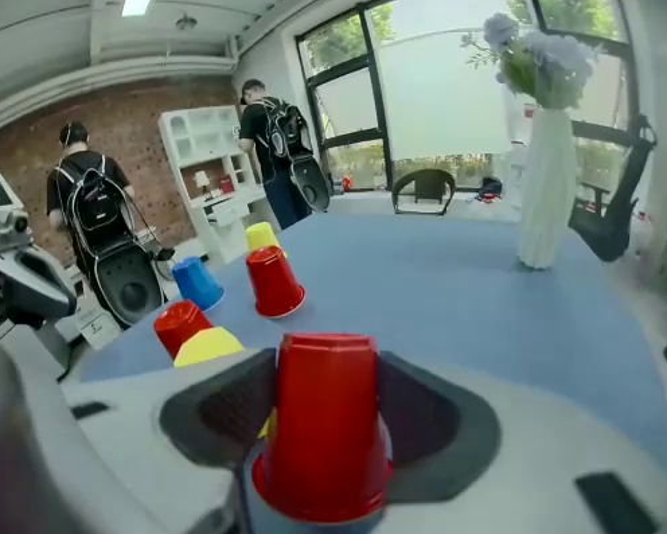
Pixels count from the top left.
[INFO] measured depth of the red cup located at 320,429: 0.08 m
[INFO] the spot at 179,106 depth estimate: 1.73 m
[INFO] depth reading for the spot at 234,230: 2.21 m
[INFO] est. distance the spot at 151,205 to the red cup located at 320,429: 2.88 m
